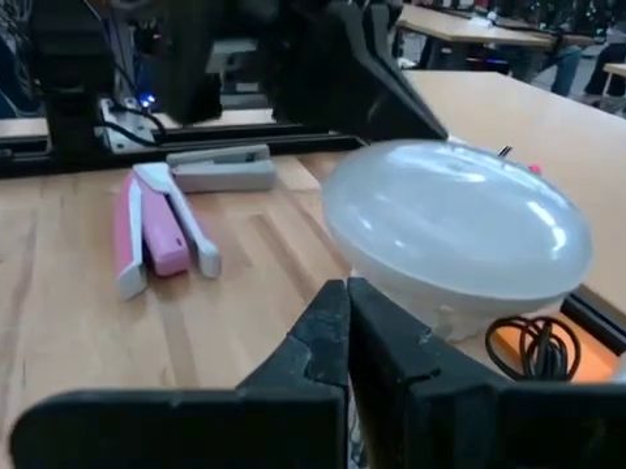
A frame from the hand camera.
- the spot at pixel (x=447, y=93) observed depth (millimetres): 1013
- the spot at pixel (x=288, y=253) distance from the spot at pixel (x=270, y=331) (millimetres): 100
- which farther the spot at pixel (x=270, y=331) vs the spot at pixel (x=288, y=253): spot at pixel (x=288, y=253)
